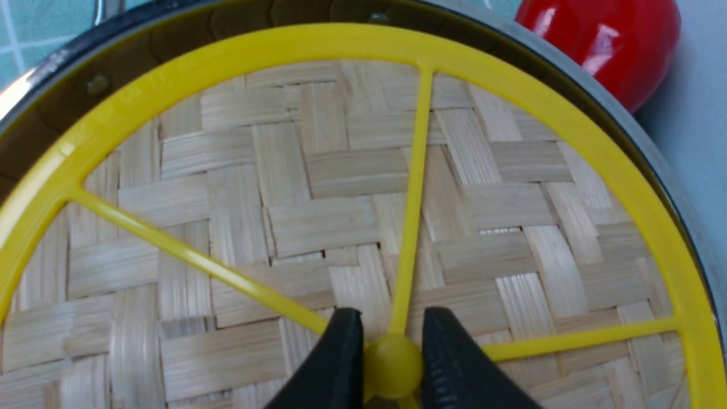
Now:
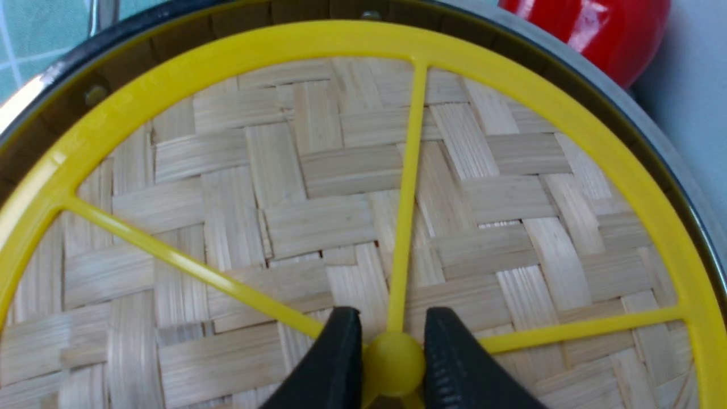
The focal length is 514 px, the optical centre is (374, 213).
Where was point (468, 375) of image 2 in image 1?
on the gripper
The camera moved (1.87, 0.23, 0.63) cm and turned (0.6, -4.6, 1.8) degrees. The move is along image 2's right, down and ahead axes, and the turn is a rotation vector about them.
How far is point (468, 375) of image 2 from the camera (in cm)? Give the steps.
In image 1: it moves with the camera, so can't triangulate
Depth by eye: about 8.5 cm
